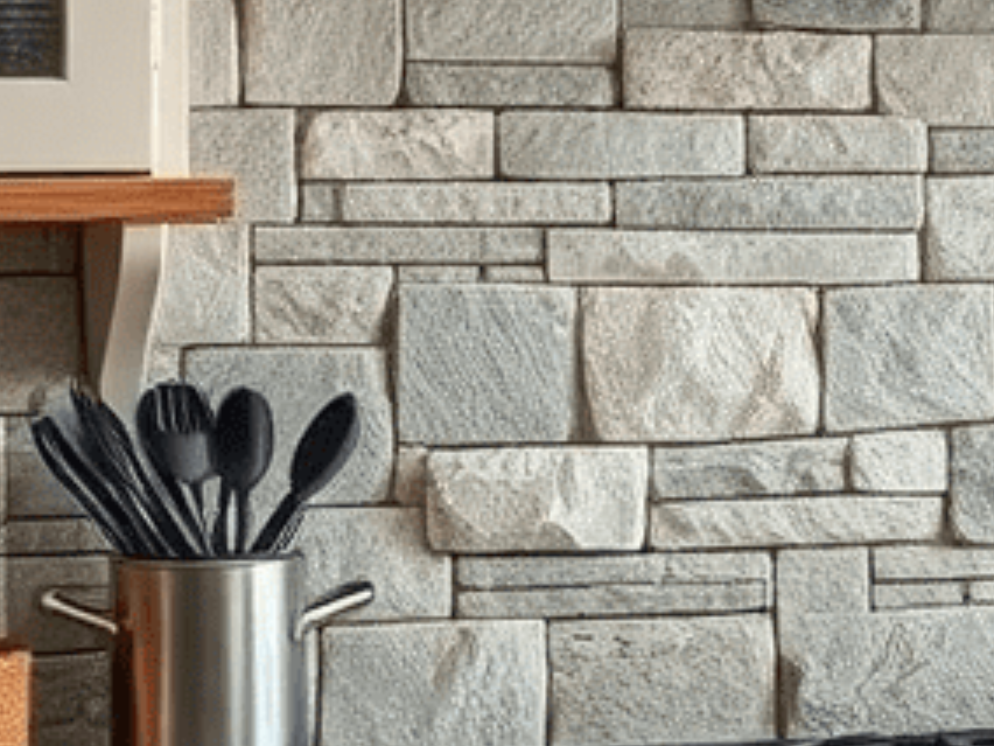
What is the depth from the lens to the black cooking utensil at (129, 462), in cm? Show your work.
Opposite edges: (82, 387), (164, 554)
Real span parallel to the image plane ~ 14.6 cm
Span in the image = sqrt((164 - 82)**2 + (554 - 387)**2) = 186 px
Focal length ~ 3720 px
Depth = focal length * real span / span in the image = 3720 * 14.6 / 186 = 292.0 cm
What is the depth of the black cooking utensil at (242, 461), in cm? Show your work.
Opposite edges: (242, 387), (242, 554)
Real span parallel to the image plane ~ 13.2 cm
Span in the image = 554 - 387 = 167 px
Depth = focal length * real span / span in the image = 3720 * 13.2 / 167 = 294.0 cm
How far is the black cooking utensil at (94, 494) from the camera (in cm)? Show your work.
Opposite edges: (31, 419), (154, 556)
Real span parallel to the image plane ~ 14.3 cm
Span in the image = sqrt((154 - 31)**2 + (556 - 419)**2) = 184 px
Depth = focal length * real span / span in the image = 3720 * 14.3 / 184 = 289.1 cm
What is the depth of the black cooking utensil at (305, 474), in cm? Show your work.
Opposite edges: (349, 392), (260, 555)
Real span parallel to the image plane ~ 14.7 cm
Span in the image = sqrt((349 - 260)**2 + (555 - 392)**2) = 186 px
Depth = focal length * real span / span in the image = 3720 * 14.7 / 186 = 294.0 cm
